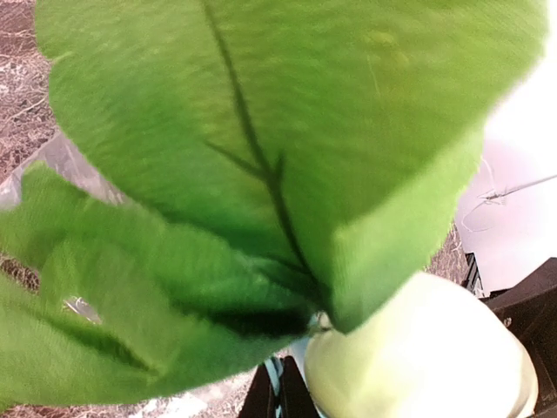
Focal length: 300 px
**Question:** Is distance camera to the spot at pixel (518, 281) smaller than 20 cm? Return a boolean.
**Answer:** false

